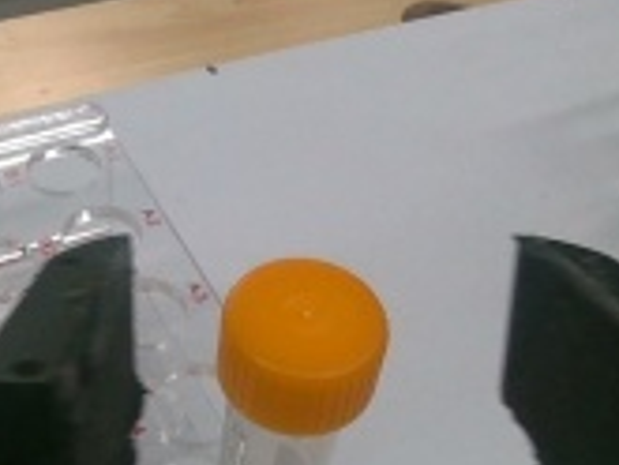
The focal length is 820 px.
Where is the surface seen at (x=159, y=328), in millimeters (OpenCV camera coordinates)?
(-30, 19, 160)

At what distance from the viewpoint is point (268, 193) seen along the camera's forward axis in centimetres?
29.7

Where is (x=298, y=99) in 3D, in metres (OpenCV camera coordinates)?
(-0.005, -0.054, 0.341)

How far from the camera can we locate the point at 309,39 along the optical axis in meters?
0.414

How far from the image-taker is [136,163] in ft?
0.985

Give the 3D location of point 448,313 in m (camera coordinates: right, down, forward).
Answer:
(0.044, 0.026, 0.267)

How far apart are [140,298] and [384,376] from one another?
103 millimetres

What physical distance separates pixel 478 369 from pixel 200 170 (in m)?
0.123

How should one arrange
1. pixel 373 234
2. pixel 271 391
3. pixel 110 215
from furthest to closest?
pixel 373 234 → pixel 110 215 → pixel 271 391

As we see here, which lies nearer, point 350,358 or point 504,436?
point 350,358

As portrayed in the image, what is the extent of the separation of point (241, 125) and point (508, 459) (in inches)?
6.43

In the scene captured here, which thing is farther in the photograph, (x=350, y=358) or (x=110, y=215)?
(x=110, y=215)

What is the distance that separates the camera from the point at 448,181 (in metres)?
0.315

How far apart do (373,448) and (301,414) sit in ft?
0.448

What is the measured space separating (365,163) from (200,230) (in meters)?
0.074

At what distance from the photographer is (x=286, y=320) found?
0.323ft

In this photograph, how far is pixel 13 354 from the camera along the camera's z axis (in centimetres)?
7.4

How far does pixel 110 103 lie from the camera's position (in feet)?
1.060

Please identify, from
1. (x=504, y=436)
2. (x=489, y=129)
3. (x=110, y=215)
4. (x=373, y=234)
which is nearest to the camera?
(x=110, y=215)

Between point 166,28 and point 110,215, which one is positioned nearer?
point 110,215

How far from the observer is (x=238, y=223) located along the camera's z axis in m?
0.284

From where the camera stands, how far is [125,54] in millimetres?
386
